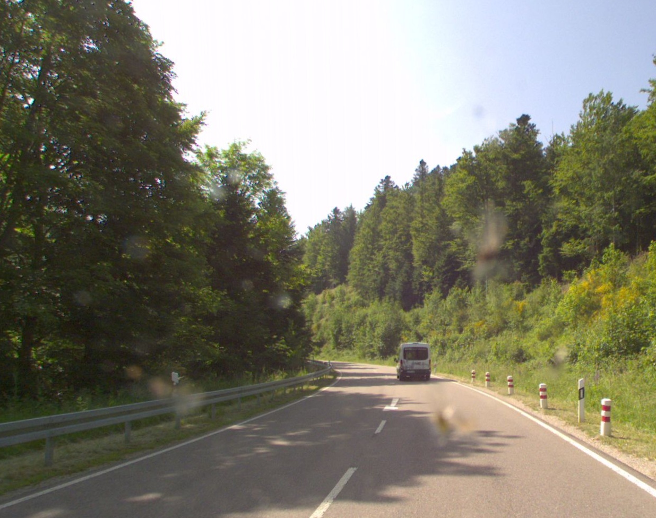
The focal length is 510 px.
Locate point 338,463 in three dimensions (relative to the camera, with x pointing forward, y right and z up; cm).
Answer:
(743, 15, -296)

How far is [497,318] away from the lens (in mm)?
51628

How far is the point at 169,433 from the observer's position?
1149 cm

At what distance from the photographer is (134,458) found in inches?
354

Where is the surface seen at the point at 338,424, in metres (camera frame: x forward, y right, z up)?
(12.21, 0.25, -3.88)

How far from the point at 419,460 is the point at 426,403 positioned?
9689 mm

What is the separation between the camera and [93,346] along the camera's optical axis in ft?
88.2

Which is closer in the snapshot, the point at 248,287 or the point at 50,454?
the point at 50,454

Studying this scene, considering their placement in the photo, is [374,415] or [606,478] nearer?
[606,478]

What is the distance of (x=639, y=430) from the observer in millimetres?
10093

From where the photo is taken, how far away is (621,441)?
765 cm

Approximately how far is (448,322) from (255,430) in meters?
59.2

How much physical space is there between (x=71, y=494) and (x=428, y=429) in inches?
251

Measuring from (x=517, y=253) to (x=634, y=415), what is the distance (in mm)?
63324

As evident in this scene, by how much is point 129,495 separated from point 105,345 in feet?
77.0

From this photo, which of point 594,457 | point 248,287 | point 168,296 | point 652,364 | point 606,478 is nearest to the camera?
point 606,478

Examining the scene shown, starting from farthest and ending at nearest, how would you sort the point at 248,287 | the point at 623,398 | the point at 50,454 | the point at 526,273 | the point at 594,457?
the point at 526,273
the point at 248,287
the point at 623,398
the point at 50,454
the point at 594,457

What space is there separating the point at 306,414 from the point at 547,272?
58.4 metres

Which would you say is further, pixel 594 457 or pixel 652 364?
pixel 652 364

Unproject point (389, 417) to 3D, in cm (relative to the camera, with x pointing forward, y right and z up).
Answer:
(1293, 157, -401)

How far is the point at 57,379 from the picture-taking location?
26.4m

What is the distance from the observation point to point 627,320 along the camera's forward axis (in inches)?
771

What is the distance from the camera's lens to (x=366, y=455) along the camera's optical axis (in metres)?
7.97
